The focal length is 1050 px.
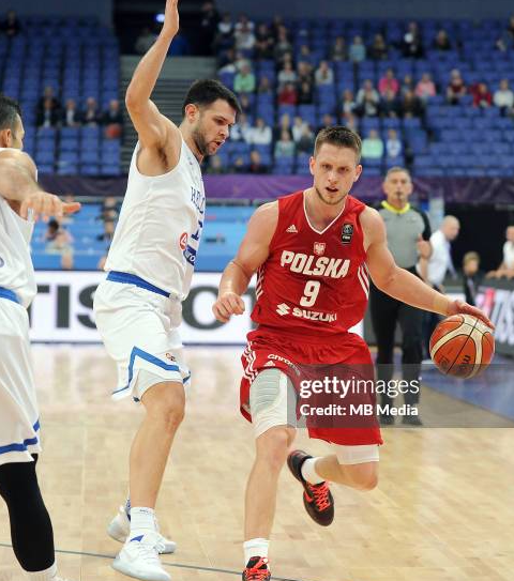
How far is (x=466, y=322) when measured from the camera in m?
4.75

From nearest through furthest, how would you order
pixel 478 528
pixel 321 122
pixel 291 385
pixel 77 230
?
pixel 291 385 → pixel 478 528 → pixel 77 230 → pixel 321 122

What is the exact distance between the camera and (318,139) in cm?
450

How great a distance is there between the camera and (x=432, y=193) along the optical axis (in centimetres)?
1850

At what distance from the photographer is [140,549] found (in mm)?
3933

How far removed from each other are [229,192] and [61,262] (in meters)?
3.47

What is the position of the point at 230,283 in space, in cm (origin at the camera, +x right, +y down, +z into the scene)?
(-11, -3, 432)

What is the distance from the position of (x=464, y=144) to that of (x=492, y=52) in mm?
4552

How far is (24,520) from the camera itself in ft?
10.7

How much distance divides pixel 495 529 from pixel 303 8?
23228mm

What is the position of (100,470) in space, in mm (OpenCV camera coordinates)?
(-966, 1108, 6458)

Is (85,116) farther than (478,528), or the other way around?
(85,116)

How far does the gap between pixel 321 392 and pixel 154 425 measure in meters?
0.74

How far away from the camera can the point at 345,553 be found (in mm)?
4610

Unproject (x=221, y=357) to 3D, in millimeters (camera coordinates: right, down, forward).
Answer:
(-453, 852, 13226)

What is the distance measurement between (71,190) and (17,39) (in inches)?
314

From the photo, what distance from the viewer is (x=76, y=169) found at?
20.0m

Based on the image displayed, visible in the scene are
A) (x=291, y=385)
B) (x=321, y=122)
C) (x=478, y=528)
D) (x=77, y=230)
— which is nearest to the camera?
(x=291, y=385)

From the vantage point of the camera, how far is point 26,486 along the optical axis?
3286mm

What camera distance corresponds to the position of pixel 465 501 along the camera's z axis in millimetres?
5705

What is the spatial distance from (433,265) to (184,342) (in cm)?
400

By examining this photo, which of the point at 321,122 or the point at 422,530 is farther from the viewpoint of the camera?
the point at 321,122
